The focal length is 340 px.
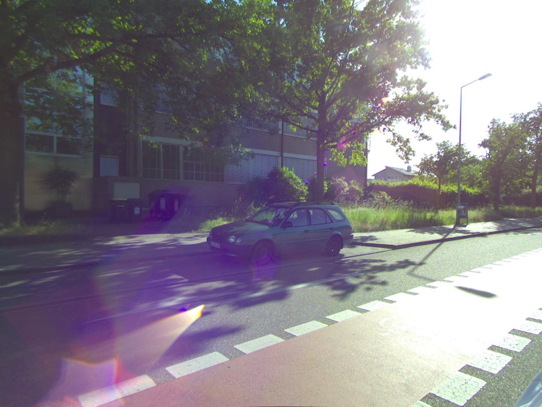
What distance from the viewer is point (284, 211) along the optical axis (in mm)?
9641

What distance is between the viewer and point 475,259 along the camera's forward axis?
28.2 ft

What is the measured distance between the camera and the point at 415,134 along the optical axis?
52.3 feet

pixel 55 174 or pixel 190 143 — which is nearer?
pixel 190 143

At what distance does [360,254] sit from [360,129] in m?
8.61

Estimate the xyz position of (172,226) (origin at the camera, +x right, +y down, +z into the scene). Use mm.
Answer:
(-3787, 844, 13187)

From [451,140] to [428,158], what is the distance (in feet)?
6.30

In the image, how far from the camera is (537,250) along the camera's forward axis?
33.2 ft

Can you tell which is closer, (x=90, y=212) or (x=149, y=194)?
(x=90, y=212)

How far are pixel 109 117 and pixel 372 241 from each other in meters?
15.2

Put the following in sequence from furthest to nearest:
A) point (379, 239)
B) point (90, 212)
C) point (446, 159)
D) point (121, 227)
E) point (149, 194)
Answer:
point (446, 159)
point (149, 194)
point (90, 212)
point (121, 227)
point (379, 239)

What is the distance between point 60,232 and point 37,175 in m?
8.80

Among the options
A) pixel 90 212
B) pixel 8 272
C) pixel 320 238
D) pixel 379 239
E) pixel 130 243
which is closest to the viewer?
pixel 8 272

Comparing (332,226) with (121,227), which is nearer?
(332,226)

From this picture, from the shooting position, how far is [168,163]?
25.2 meters

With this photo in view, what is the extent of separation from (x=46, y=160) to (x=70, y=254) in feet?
35.3

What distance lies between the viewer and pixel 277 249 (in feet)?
26.3

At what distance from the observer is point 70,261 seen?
7.30m

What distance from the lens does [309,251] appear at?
9.62 metres

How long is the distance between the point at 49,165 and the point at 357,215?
14.9 metres

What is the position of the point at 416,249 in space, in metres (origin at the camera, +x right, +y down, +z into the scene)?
(4.58, 1.39, 10.41)

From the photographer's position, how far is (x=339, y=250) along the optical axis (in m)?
9.41

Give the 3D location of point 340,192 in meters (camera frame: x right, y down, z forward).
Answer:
(5.35, -0.83, 25.47)
